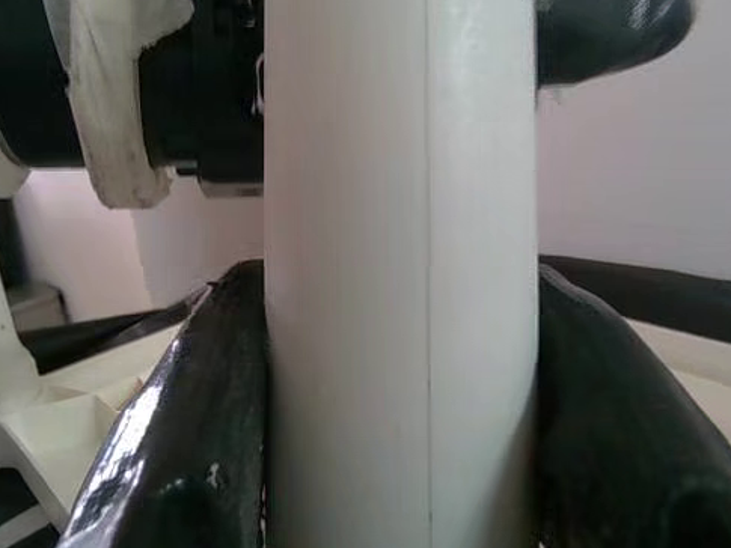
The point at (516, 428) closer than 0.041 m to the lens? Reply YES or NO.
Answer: NO.
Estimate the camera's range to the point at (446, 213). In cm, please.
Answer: 6.4 cm.
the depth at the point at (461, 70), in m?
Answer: 0.063 m.
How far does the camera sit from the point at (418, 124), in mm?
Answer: 62 mm.
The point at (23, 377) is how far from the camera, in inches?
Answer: 14.4 in.
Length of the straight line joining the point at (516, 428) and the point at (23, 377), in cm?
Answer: 37.6 cm.
